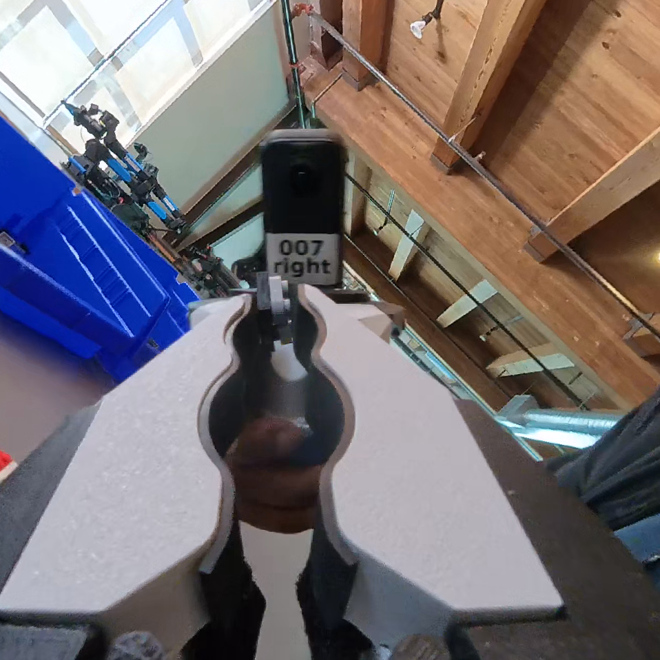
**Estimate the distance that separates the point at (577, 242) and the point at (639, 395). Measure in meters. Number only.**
1.468

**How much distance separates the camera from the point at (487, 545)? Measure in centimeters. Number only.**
7.2

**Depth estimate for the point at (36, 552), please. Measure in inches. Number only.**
2.6

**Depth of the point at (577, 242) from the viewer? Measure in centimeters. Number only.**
513.9

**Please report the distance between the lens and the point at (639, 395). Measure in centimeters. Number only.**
519.4

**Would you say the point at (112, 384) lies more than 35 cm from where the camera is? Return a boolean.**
true

